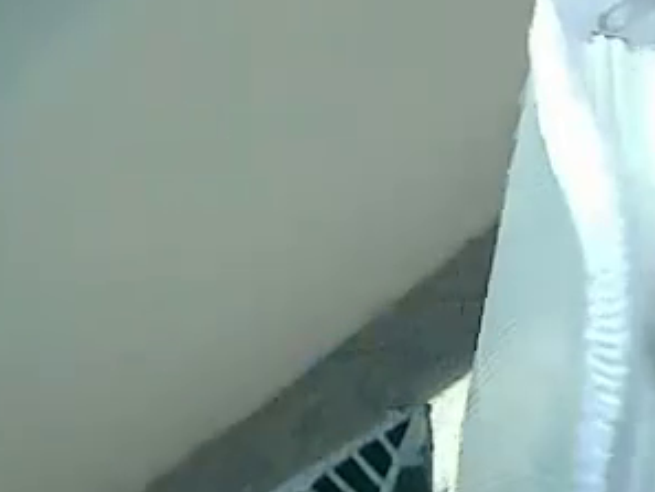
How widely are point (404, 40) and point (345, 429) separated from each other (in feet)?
0.63

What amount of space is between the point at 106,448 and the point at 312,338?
11.9cm

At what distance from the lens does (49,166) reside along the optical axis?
0.47 m

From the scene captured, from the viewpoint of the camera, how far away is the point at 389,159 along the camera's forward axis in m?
0.50

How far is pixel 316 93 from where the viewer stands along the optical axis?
0.48 meters

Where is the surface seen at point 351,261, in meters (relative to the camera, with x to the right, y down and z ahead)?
(0.012, 0.008, 0.513)

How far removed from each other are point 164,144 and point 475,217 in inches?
6.21

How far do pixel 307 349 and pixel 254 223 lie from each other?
76 millimetres

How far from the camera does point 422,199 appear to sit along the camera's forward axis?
50.5 centimetres

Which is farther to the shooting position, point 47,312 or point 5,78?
point 47,312

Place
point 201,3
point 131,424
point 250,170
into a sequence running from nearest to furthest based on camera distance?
point 201,3, point 250,170, point 131,424

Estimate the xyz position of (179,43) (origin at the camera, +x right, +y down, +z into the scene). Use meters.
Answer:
(-0.065, -0.090, 0.460)

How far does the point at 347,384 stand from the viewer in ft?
1.74

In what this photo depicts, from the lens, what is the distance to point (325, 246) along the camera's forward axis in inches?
20.02

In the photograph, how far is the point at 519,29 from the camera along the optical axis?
47.9 cm

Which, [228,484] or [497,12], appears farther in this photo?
[228,484]

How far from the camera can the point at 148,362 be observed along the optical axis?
1.704 ft
